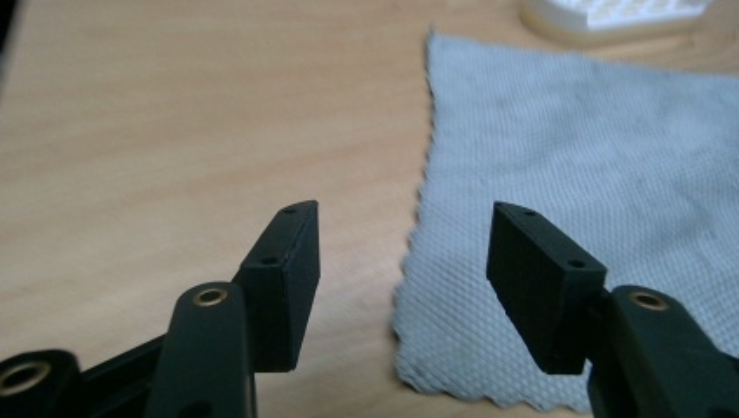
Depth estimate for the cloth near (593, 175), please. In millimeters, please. I'd say 185 mm.
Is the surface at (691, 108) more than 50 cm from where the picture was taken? No
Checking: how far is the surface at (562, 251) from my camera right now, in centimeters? I'd estimate 7.6 cm.
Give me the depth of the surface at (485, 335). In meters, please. It's 0.140 m away.
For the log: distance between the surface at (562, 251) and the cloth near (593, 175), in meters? approx 0.133 m
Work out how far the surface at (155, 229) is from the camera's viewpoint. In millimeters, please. That's 148 mm.
